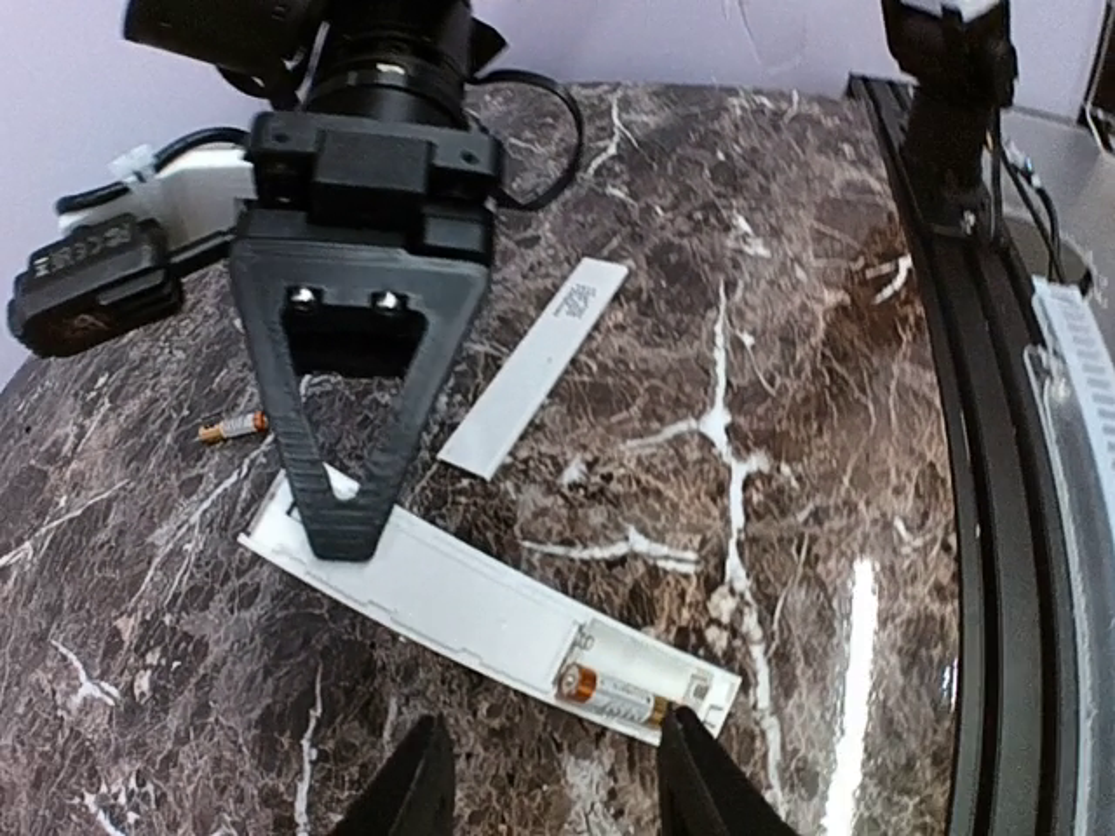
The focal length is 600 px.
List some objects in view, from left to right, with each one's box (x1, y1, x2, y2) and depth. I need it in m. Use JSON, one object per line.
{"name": "white plastic strip", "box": [110, 145, 169, 218], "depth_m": 0.129}
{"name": "white plastic strip", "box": [240, 474, 740, 745], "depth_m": 0.146}
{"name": "white plastic strip", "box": [439, 260, 629, 479], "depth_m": 0.280}
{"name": "copper battery", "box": [558, 664, 671, 728], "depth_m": 0.153}

